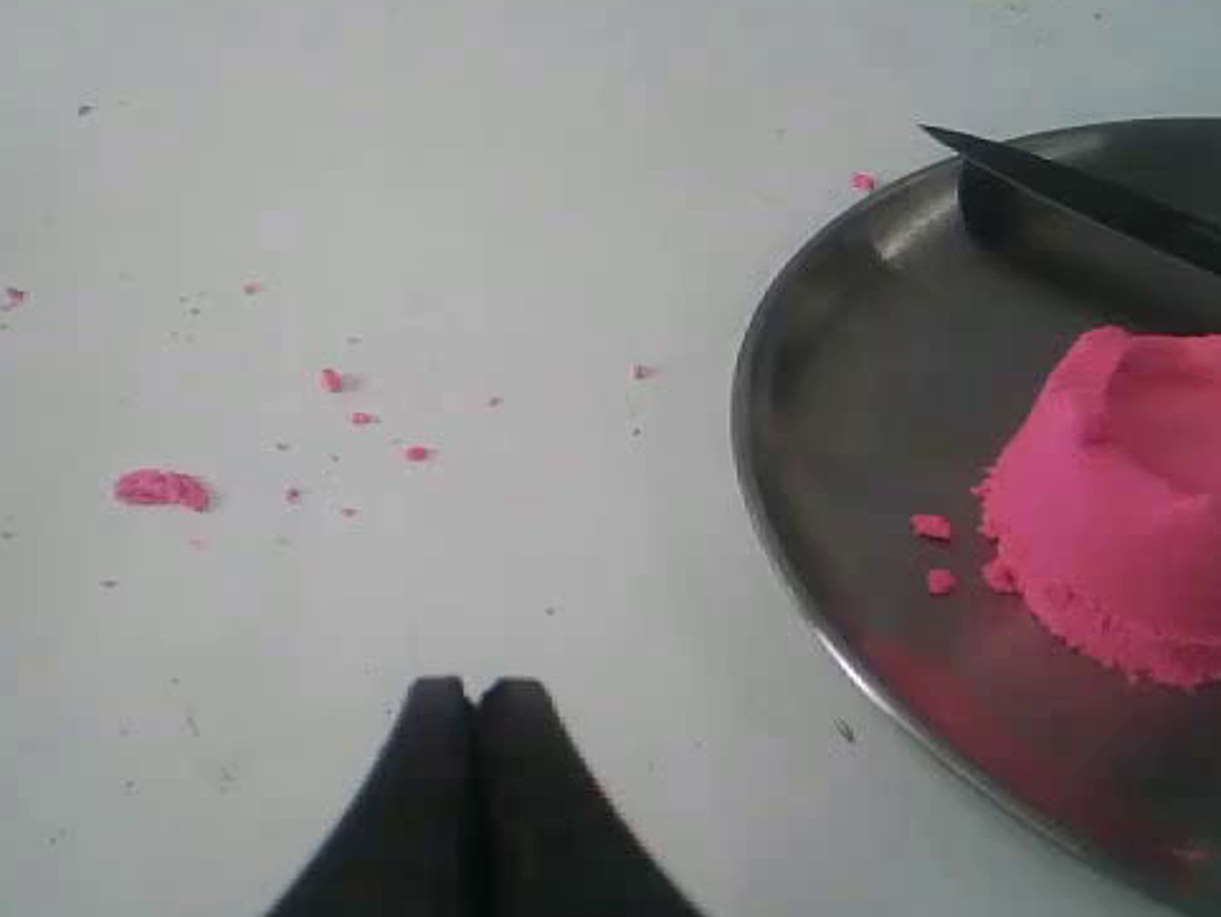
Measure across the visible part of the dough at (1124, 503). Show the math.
True span ≈ 7.5 cm
Opposite edges: (1124, 330), (1124, 675)
Apparent span = 675 - 330 = 345 px
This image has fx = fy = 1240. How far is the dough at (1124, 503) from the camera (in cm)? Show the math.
Distance from the camera = focal length × true span / apparent span = 1240 × 7.5 / 345 = 27.0 cm
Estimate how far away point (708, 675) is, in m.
0.274
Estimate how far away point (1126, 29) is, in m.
0.447
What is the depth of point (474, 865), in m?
0.091
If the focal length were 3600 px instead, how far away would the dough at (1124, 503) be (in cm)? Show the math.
Distance from the camera = focal length × true span / apparent span = 3600 × 7.5 / 345 = 78.3 cm
